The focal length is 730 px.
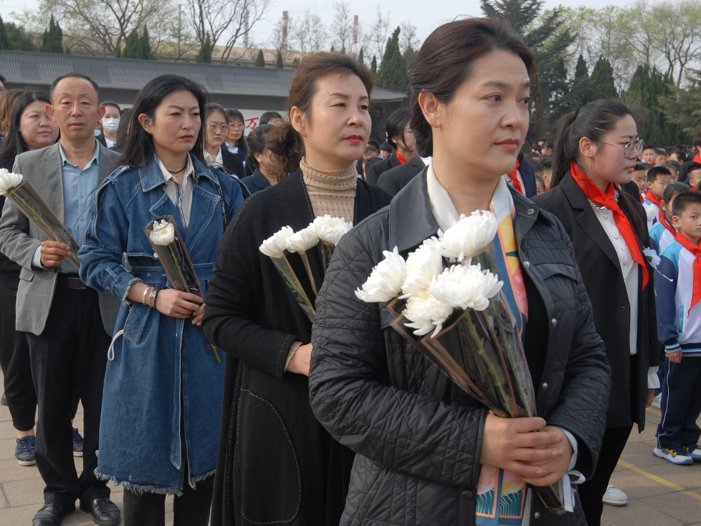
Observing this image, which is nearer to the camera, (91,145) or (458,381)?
(458,381)

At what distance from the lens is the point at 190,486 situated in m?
3.07

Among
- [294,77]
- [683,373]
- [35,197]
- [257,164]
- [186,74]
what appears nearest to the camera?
[294,77]

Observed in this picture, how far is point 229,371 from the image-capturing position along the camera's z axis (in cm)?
259

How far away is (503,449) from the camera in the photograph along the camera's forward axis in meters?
1.51

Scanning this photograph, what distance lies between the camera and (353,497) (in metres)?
1.69

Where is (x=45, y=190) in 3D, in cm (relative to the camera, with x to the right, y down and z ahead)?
(-159, -38, 384)

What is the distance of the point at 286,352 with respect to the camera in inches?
92.2

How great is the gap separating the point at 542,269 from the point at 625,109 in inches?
86.0

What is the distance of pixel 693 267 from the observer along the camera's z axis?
5009mm

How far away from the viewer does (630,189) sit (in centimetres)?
569

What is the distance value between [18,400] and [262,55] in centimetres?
3962

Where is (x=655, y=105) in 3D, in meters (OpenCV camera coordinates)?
(16.79, -8.63, 39.94)

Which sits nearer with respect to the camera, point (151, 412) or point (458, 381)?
point (458, 381)

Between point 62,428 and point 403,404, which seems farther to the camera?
point 62,428

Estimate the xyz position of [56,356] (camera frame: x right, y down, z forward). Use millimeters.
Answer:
(-1513, 483, 3781)

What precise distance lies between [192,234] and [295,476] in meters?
1.24

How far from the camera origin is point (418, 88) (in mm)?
1905

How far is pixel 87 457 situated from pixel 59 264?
105 cm

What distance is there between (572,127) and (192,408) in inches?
91.1

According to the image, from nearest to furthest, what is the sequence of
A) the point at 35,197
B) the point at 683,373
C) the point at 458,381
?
the point at 458,381 < the point at 35,197 < the point at 683,373

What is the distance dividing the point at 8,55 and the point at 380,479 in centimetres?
3243

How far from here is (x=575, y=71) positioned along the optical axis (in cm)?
4176
